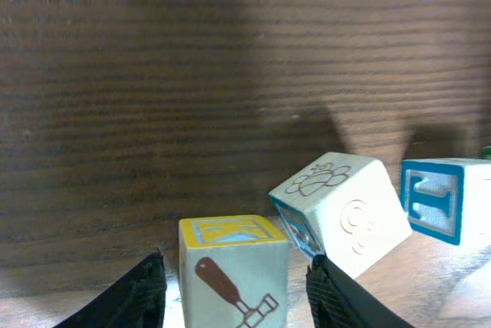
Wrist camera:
**If the end effector wanted to touch the white block at (464, 193), how should it shift along each of its own axes? No need to be exact.**
right by 0.08 metres, up by 0.02 metres, forward by 0.02 metres

**If the end effector wanted to touch the blue-framed block at (440, 202), how should it shift along each of its own axes? No need to be exact.**
right by 0.08 metres, up by 0.01 metres, forward by 0.03 metres

